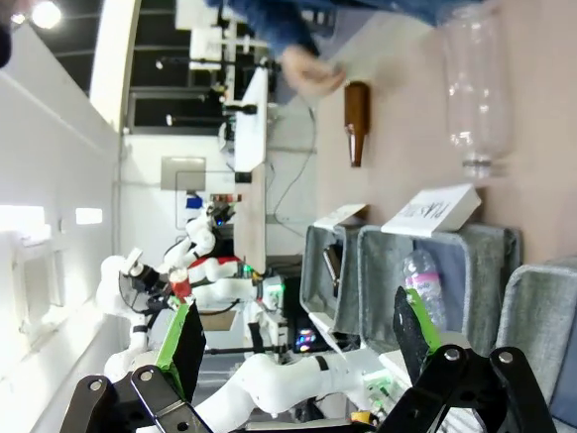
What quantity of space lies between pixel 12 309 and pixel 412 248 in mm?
2763

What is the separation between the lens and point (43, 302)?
2588mm

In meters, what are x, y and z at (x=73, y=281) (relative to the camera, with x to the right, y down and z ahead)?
(-2.326, 0.704, 3.398)

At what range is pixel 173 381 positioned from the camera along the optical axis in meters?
0.099

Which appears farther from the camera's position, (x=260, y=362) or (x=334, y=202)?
(x=334, y=202)

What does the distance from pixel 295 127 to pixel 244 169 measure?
999mm

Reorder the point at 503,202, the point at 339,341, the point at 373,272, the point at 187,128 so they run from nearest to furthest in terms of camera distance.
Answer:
1. the point at 503,202
2. the point at 373,272
3. the point at 339,341
4. the point at 187,128

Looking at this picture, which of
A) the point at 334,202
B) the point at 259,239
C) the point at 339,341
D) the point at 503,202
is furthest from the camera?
the point at 259,239

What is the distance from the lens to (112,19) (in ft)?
16.540

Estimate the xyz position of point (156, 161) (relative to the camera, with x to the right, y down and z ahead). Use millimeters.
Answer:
(-2248, -950, 5823)

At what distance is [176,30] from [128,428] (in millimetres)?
6805

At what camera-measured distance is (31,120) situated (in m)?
2.375

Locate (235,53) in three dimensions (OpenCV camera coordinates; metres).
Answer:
(-0.815, -2.540, 5.179)

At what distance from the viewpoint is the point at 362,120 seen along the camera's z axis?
779mm

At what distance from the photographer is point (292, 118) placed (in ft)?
9.938

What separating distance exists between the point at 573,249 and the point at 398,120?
0.438 meters

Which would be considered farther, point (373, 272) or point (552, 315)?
point (373, 272)

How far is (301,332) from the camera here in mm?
2457

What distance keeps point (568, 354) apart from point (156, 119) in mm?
6403

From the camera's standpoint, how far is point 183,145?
5953 millimetres

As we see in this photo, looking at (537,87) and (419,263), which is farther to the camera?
(419,263)

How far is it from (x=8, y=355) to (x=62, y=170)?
1.959m

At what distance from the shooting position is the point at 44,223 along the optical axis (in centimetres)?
272.0
